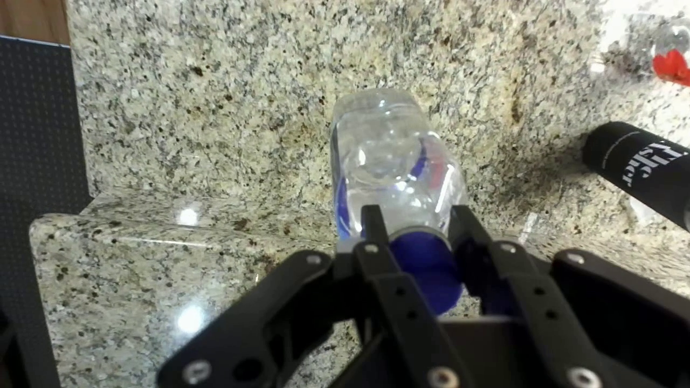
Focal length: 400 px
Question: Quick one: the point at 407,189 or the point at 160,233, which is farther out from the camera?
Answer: the point at 160,233

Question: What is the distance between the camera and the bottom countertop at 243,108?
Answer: 463 mm

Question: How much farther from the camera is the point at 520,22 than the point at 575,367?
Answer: 372 mm

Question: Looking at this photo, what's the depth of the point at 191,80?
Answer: 444 mm

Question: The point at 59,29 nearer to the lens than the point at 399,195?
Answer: no

